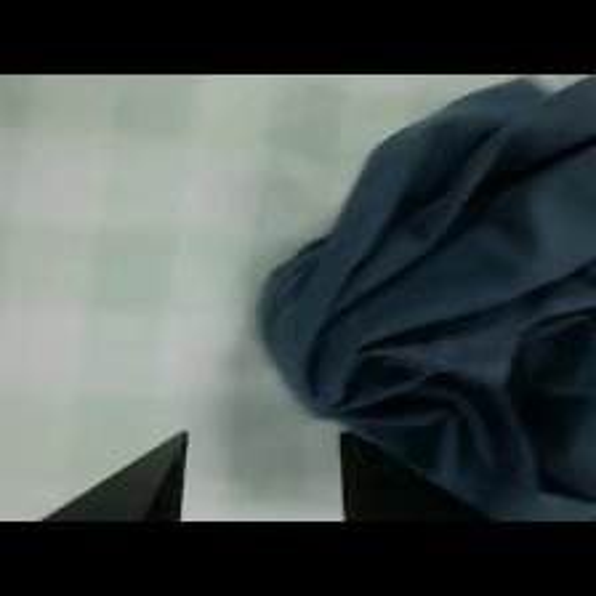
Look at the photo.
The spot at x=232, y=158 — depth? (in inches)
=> 13.0 in
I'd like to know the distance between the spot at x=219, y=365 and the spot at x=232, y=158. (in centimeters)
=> 11.3 cm
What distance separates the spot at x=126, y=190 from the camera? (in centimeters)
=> 32.1 cm
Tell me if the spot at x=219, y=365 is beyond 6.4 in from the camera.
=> yes
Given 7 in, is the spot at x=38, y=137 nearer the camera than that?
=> no
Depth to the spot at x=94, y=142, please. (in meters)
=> 0.318 m
